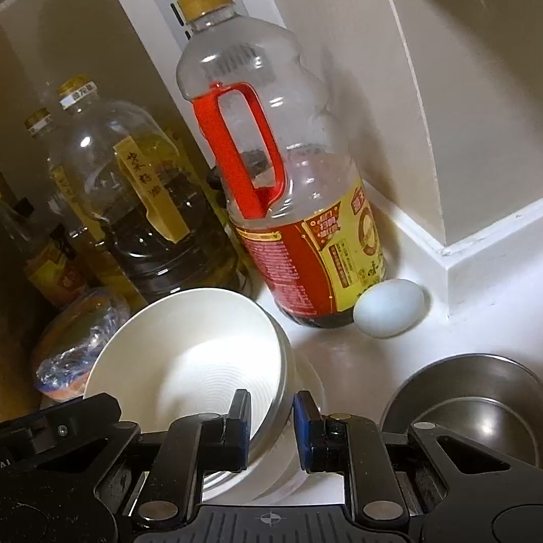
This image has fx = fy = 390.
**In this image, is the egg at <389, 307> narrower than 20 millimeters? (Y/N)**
N.

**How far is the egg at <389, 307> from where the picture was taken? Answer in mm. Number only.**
291

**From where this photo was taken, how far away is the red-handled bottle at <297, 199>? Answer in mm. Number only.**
257

